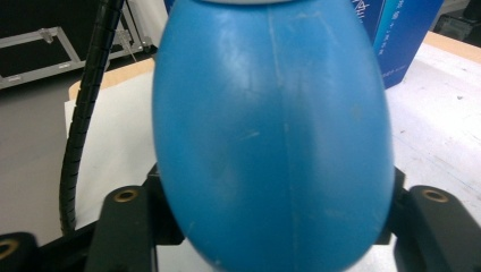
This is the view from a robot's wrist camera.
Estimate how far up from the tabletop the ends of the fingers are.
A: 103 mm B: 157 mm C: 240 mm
A: 103 mm
